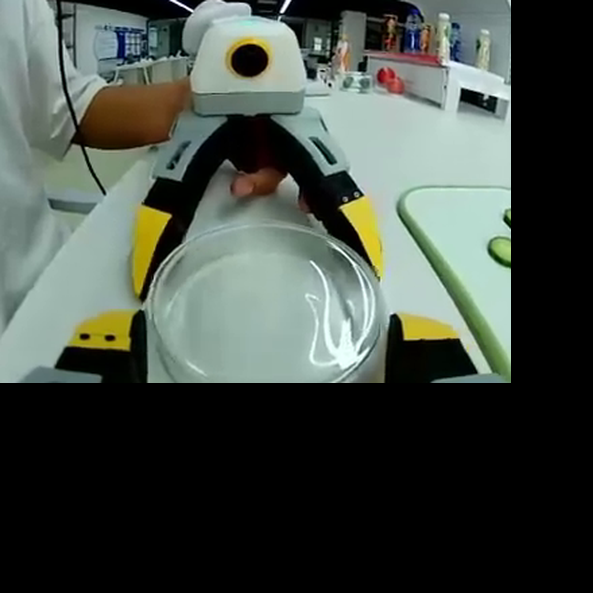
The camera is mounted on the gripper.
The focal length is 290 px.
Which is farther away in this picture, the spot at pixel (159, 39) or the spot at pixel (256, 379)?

the spot at pixel (159, 39)

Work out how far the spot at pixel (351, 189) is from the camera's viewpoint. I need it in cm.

16 cm

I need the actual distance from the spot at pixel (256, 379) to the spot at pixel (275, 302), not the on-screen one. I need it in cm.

4 cm

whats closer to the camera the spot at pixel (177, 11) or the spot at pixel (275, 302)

the spot at pixel (275, 302)

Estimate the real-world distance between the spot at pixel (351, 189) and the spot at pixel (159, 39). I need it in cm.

730 cm

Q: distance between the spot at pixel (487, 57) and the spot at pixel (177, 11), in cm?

683 cm

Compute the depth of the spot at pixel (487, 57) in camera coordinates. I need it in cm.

71 cm

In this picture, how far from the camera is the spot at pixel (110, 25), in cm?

507 cm

